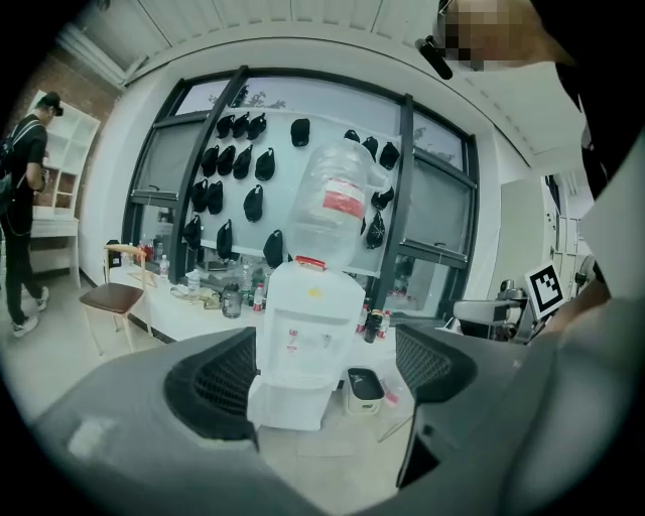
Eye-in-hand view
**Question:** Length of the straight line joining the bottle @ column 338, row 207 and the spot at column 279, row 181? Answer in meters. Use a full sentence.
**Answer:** Between the bottle @ column 338, row 207 and the spot at column 279, row 181, the distance is 0.774 m.

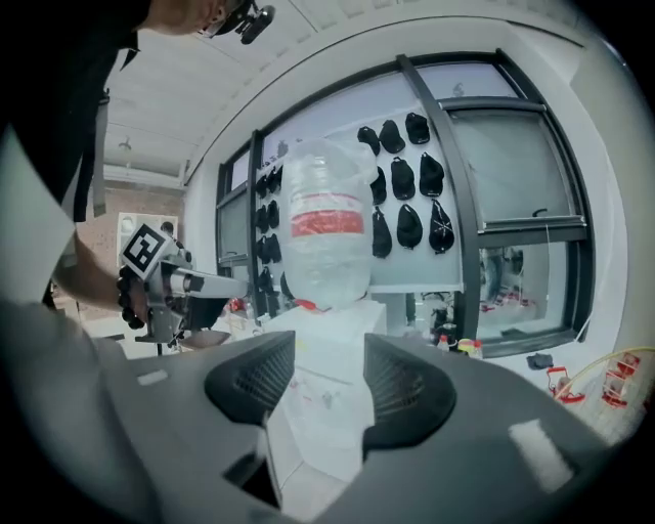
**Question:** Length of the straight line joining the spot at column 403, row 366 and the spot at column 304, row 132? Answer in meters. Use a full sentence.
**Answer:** Between the spot at column 403, row 366 and the spot at column 304, row 132, the distance is 1.730 m.

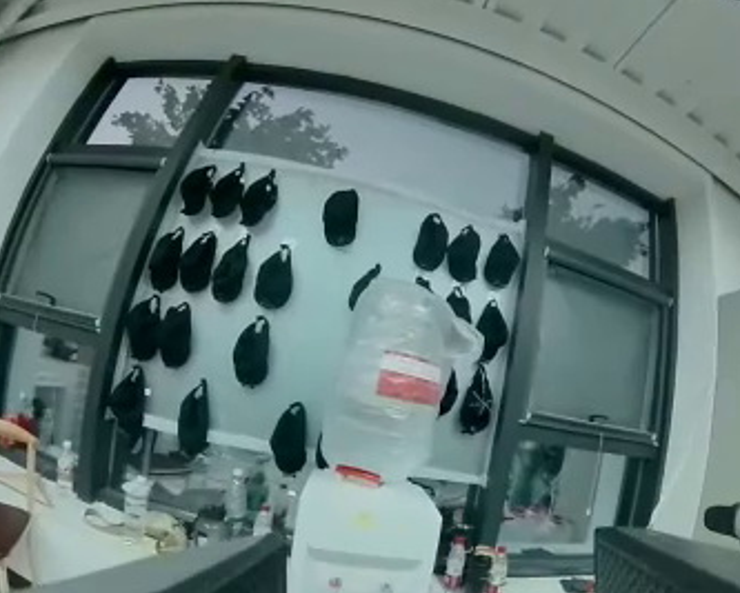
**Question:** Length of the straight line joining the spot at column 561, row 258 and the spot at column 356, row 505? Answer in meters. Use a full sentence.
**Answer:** Between the spot at column 561, row 258 and the spot at column 356, row 505, the distance is 1.339 m.

